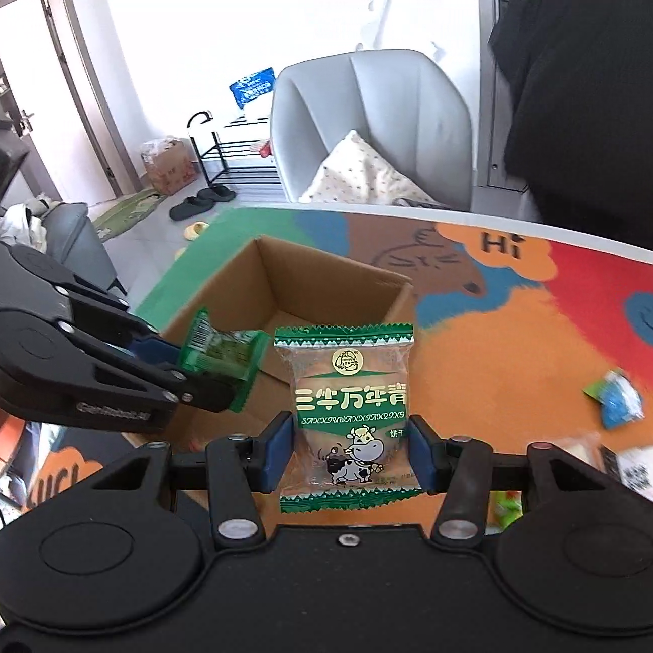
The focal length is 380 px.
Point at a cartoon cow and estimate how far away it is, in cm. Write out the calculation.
Pixel: (365, 449)
Endpoints: (327, 455), (382, 453)
Size in the image = sqrt((382 - 327)^2 + (455 - 453)^2) = 55 px
Real size ≈ 2.0 cm
Distance = focal length * real size / size in the image = 380 * 2.0 / 55 = 13.8 cm
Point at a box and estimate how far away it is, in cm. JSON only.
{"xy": [338, 292], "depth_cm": 32.7}
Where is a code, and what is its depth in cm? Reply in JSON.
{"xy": [640, 470], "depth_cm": 21.8}
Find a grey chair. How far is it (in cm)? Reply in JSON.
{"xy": [368, 116], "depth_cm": 80.3}
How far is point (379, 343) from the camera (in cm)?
15.2
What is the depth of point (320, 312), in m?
0.36
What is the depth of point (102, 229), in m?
2.20
